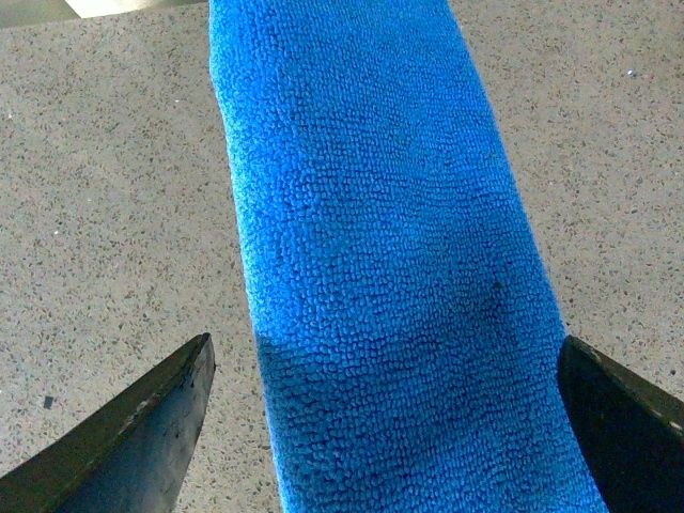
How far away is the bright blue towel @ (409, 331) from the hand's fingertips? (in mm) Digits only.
9
